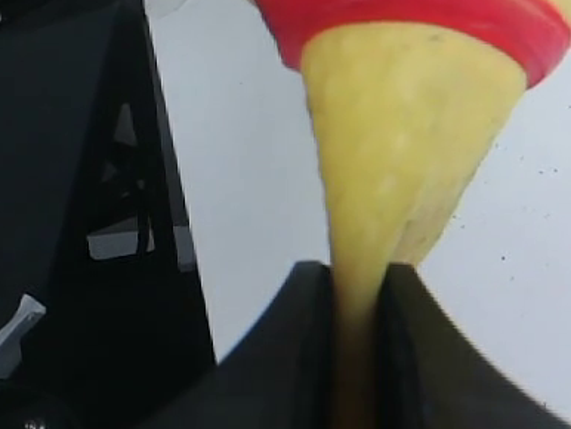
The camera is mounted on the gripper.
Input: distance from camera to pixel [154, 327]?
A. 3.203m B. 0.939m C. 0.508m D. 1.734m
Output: C
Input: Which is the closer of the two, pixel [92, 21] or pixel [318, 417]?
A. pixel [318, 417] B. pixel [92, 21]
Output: A
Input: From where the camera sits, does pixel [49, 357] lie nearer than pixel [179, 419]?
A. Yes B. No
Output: B
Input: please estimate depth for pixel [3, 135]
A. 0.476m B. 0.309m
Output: A
